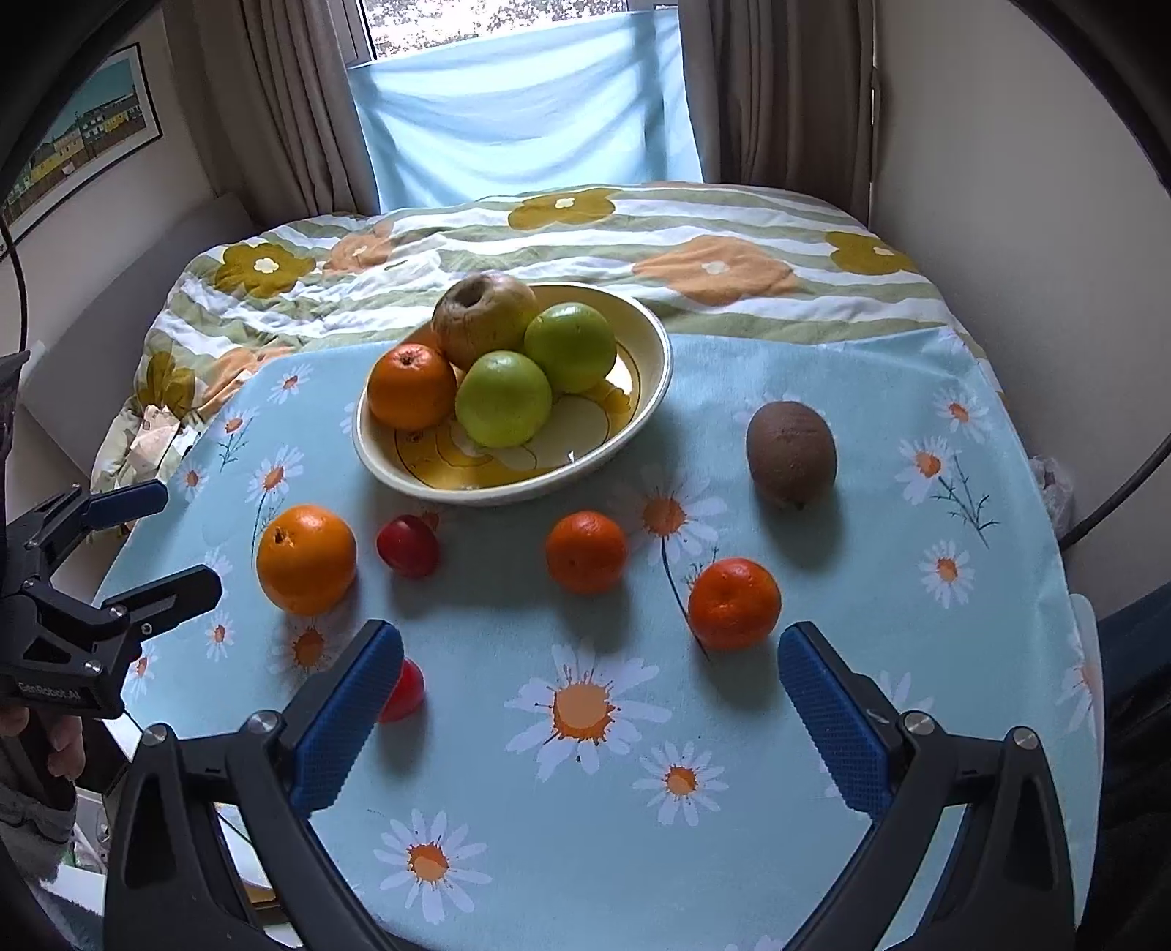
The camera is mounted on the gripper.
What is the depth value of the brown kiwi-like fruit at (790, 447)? About 19.8 centimeters.
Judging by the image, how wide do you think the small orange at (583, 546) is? About 3.5 centimeters.
